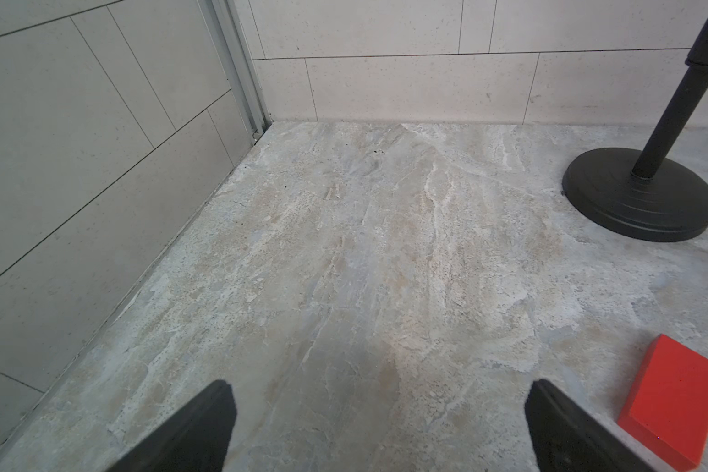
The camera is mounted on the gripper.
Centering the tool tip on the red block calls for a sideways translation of 154 mm to the right.
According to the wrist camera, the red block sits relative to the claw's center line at 62 mm down.
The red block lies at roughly 160 mm from the camera.
